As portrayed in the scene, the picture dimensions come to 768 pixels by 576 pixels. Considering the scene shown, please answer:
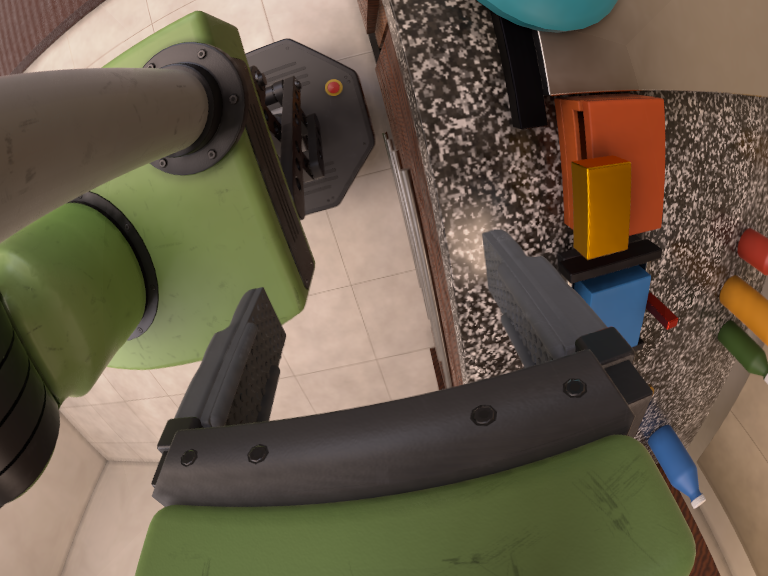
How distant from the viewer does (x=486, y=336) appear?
0.440 meters

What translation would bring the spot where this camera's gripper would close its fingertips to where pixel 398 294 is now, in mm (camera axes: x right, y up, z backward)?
(63, -27, -1335)

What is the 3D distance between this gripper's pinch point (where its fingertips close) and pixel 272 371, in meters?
0.056

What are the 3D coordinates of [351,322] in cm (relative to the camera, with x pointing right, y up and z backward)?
(-14.1, -15.0, -154.9)

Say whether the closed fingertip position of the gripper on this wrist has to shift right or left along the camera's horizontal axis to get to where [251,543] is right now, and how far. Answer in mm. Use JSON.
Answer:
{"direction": "left", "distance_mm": 18}

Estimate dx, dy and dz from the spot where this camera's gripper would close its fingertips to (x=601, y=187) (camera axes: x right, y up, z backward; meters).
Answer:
(0.182, 0.082, -0.097)

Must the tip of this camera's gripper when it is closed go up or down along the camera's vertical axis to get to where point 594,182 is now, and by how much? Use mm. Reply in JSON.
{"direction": "up", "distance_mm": 85}

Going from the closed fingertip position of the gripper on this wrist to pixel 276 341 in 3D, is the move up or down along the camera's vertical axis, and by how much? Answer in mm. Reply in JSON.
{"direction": "down", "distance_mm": 23}

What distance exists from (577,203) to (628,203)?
0.049 metres

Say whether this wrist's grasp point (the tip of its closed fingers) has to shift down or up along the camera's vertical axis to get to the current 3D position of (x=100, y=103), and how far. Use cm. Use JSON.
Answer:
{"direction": "up", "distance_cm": 6.3}

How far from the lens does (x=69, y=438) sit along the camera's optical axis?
189.6cm

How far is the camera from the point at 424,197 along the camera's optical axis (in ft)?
1.889

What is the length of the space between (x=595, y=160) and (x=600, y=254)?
84 millimetres

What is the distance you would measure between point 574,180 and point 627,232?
71 millimetres

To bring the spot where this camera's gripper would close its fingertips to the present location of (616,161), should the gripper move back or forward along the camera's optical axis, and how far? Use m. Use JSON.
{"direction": "forward", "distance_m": 0.091}

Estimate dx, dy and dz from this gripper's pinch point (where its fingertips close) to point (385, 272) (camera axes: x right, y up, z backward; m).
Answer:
(0.009, 0.062, -1.280)

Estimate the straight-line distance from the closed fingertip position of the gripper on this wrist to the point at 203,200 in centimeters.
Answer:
15.1

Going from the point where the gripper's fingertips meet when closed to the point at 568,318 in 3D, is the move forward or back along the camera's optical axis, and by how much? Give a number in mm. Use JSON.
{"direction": "back", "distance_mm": 68}

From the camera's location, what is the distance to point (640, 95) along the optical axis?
263 millimetres

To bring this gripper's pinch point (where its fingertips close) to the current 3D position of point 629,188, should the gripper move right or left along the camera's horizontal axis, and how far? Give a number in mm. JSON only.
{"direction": "right", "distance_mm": 214}
